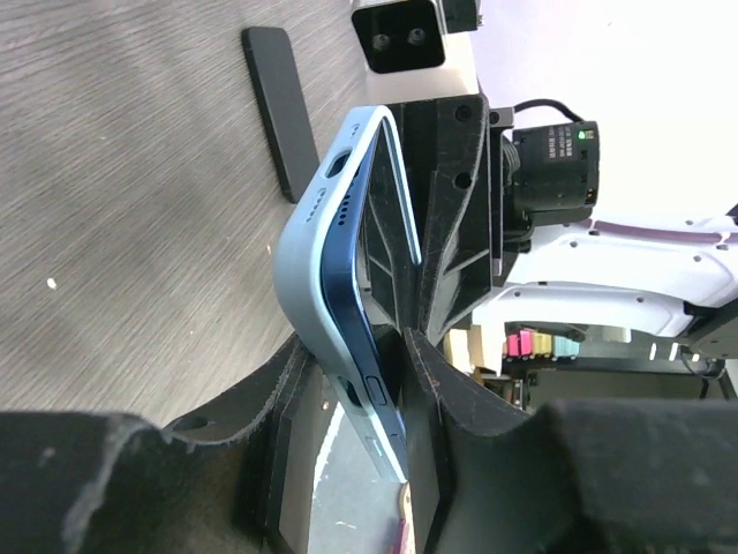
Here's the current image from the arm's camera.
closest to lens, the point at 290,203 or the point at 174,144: the point at 174,144
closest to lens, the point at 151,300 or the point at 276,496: the point at 276,496
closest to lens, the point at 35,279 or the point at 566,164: the point at 35,279
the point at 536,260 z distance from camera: 37.1 cm
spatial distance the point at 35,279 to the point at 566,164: 29.7 cm
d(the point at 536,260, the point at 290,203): 22.2 cm
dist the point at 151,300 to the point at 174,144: 9.9 cm
